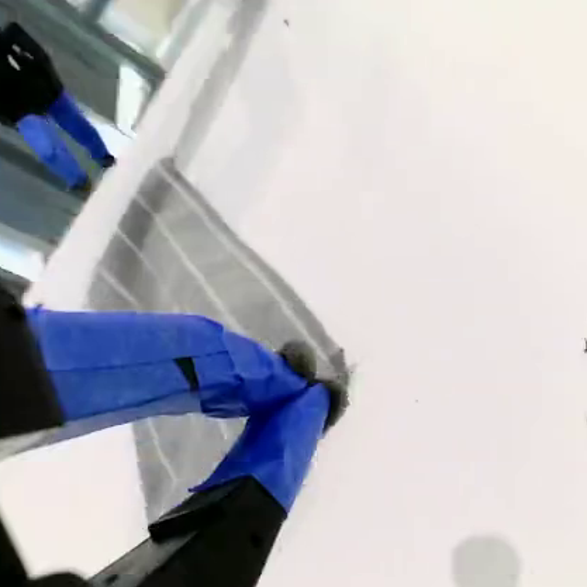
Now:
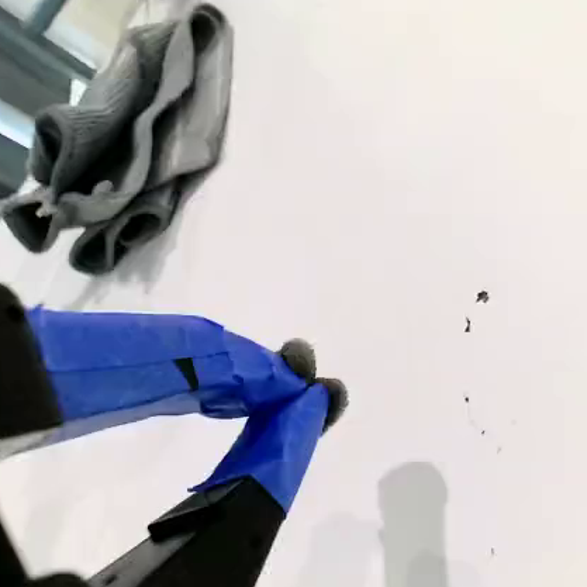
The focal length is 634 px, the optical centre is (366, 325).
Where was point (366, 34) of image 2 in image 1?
[455, 39]
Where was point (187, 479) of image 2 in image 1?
hidden
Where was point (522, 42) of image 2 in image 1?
out of view
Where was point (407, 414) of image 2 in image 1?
[525, 432]
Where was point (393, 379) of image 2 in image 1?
[507, 396]
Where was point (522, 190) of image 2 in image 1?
out of view
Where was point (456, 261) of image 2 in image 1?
[570, 280]
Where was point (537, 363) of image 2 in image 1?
out of view
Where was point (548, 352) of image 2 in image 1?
out of view
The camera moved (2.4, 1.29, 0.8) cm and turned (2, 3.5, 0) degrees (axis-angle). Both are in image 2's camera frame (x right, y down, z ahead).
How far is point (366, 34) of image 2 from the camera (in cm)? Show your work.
Match in image 1: (455, 39)
Lens distortion: small
With the camera's turn undone = (455, 39) rotated by (-2, -3.5, 0) degrees = (415, 67)
Parallax in x = 415 − 366 = 49 px
Pixels from centre = 415 − 366 = 49 px
Depth = (focal length × move right − pixels from centre × move ahead) / parallax = (634 × 2.4 − 49 × 0.8) / 49 = (1521.6 − 39.2) / 49 = 1482.4 / 49 = 30.3 cm
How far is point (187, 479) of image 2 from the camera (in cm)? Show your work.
Match in image 1: hidden, so can't triangulate
Depth ≈ 24.1 cm
